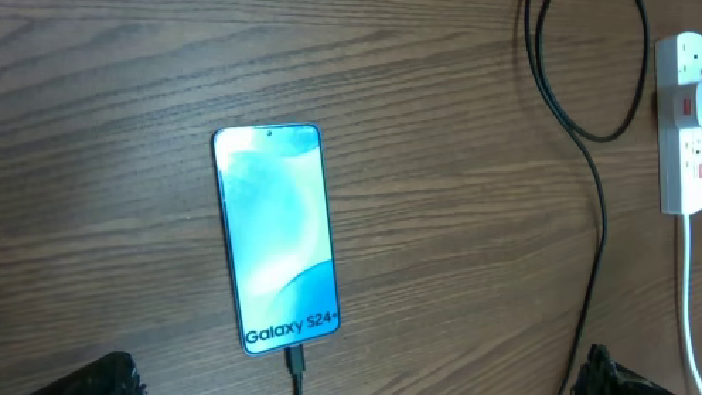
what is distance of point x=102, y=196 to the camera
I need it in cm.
28.4
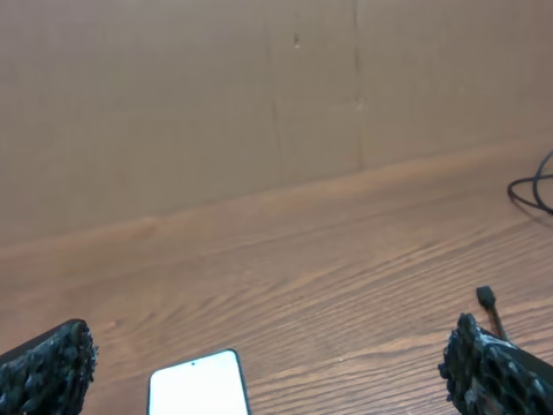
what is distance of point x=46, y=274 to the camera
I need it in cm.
48.6
